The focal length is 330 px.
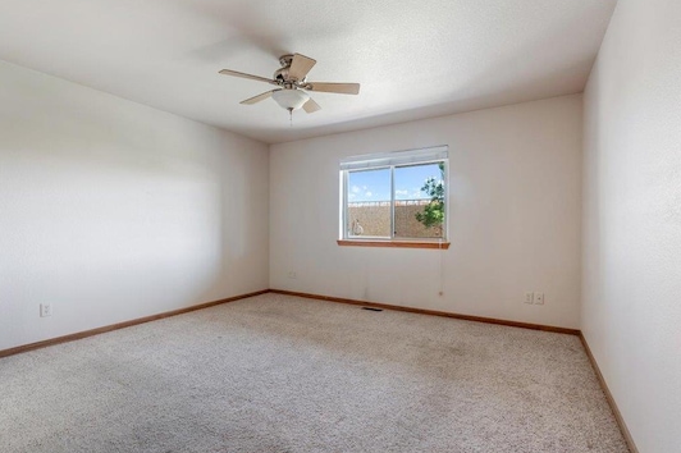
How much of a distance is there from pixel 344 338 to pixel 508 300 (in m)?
1.88

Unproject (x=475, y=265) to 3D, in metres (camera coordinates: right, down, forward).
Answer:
(1.56, 0.45, 3.84)

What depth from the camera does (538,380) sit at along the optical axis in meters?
2.33

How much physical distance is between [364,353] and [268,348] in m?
0.86

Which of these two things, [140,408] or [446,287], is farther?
[446,287]

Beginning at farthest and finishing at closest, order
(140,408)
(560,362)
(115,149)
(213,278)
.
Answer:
(213,278), (115,149), (560,362), (140,408)

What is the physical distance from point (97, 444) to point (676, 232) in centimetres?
265

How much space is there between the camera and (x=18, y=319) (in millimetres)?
2788

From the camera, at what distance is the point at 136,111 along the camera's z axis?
365 cm

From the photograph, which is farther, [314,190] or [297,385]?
[314,190]

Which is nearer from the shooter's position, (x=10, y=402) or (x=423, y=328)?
(x=10, y=402)

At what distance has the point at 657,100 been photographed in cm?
135

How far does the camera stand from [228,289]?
4775 millimetres

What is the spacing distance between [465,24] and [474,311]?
115 inches

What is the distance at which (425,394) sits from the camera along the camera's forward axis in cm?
213

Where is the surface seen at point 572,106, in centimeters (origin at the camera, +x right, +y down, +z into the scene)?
(231, -119, 335)

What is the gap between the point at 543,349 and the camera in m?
2.90

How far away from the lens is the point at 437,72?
2.86m

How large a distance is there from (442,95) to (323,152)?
205cm

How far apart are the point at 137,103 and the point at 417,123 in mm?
3259

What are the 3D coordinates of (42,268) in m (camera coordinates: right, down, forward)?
(-2.67, 0.38, 2.94)

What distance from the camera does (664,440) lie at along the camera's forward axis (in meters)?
1.24

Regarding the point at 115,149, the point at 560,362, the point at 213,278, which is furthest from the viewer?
the point at 213,278
